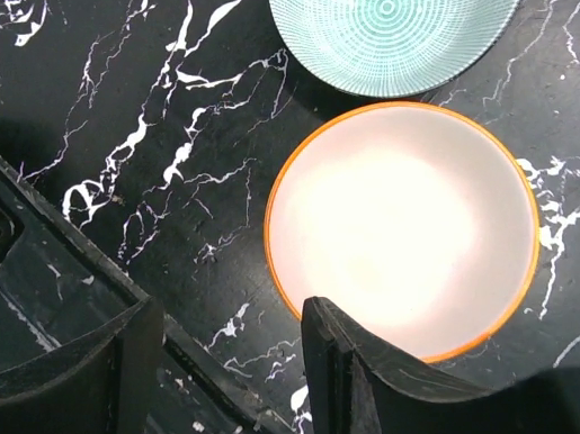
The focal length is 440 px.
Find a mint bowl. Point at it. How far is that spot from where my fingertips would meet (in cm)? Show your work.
Where the fingertips would meet: at (232, 304), depth ≈ 14.9 cm
Mint bowl: at (382, 39), depth ≈ 22.4 cm
Forward = object depth − fingertip depth = 22.4 − 14.9 = 7.5 cm
Right of the fingertips ≈ 7.2 cm
Down from the fingertips ≈ -12.6 cm
Distance = √(forward² + right² + down²) = √(7.5² + 7.2² + (-12.6)²) = 16.3 cm
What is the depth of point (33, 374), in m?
0.079
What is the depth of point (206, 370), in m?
0.299
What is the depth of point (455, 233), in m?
0.186
